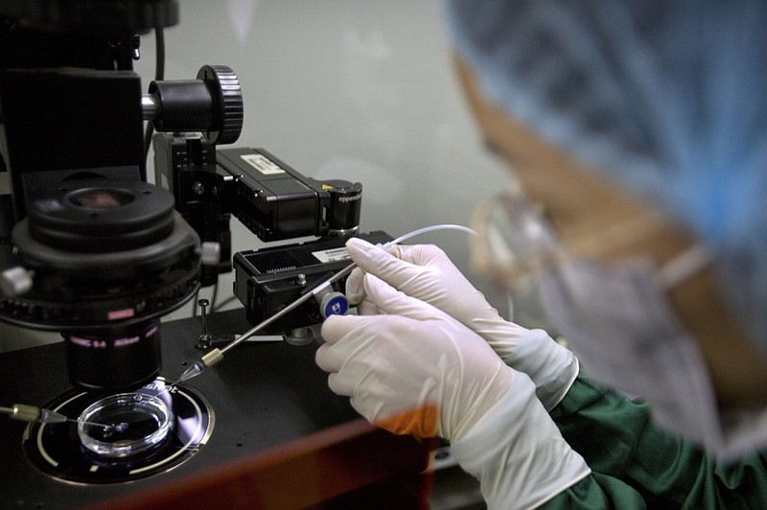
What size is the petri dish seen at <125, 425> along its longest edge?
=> Estimated 59 mm.
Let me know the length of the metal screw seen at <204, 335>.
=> around 34 mm
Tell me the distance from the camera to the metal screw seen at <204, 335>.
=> That's 662 mm.
